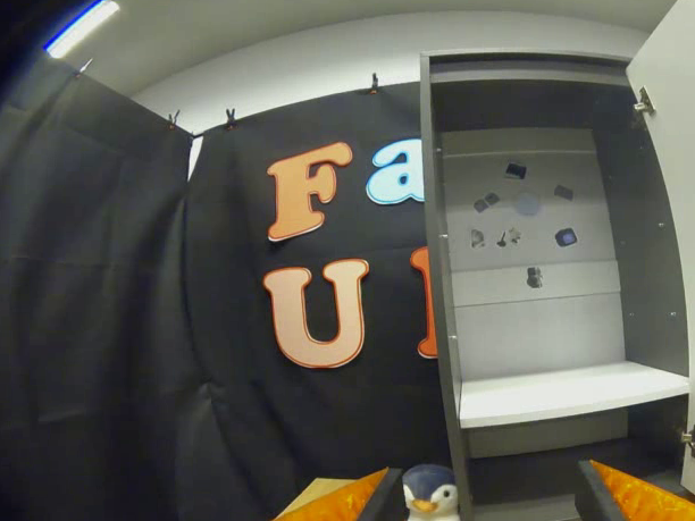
1. ok so pixel (170,347) and pixel (603,433), which one is further away from the camera in this shot
pixel (170,347)
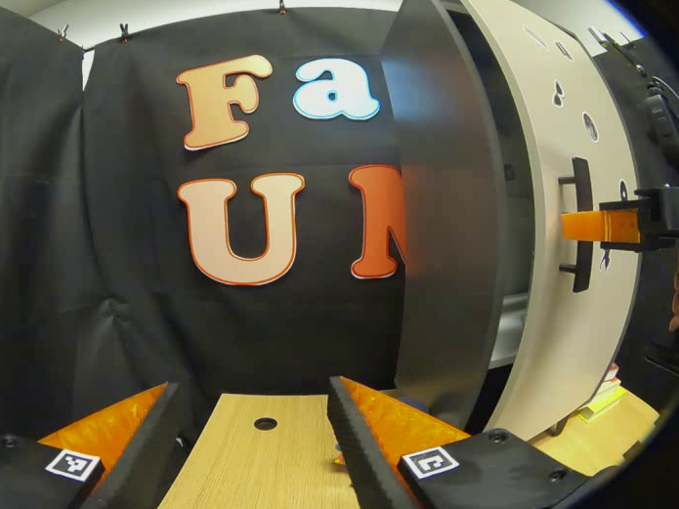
2. ok so pixel (220,434) and pixel (390,208), which one is further away from the camera in this shot
pixel (390,208)
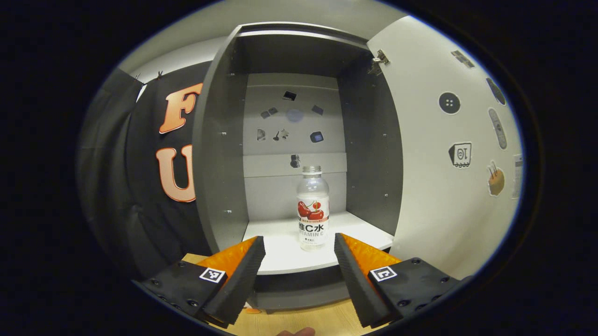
3. ok so pixel (205,89) and pixel (320,243), which one is further away from the camera in this shot
pixel (320,243)
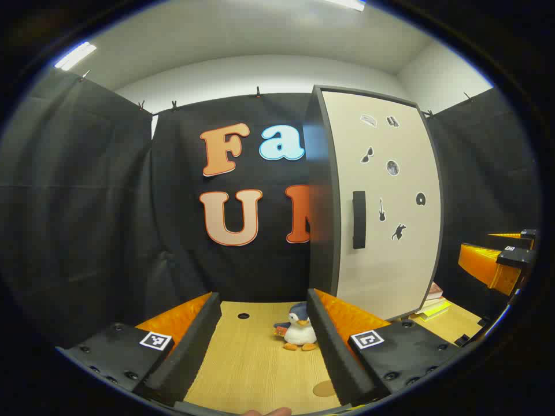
4. ok so pixel (344,285) and pixel (188,274), which one is further away from the camera in this shot
pixel (188,274)
